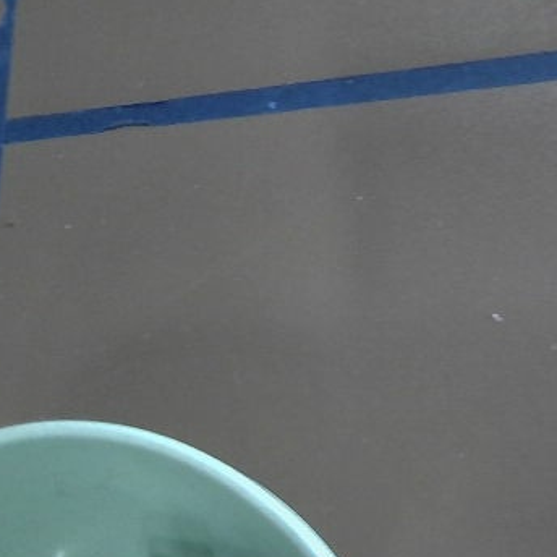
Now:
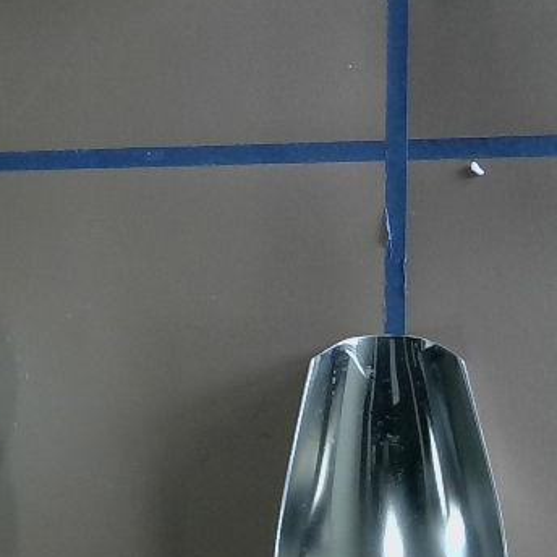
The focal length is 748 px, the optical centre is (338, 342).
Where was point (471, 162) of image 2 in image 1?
out of view
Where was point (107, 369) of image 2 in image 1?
out of view
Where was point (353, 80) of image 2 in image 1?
out of view
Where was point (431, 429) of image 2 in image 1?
out of view
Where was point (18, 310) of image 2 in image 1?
out of view
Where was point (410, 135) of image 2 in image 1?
out of view
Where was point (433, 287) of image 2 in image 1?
out of view
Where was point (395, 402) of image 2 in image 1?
out of view
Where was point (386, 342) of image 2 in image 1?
out of view
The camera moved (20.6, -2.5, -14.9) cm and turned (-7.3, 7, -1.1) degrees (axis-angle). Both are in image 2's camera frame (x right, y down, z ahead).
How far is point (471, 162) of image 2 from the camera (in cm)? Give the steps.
Match in image 1: out of view, so can't triangulate
Estimated depth ≈ 35.7 cm
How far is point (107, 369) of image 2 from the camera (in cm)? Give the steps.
Match in image 1: out of view, so can't triangulate
Estimated depth ≈ 37.4 cm
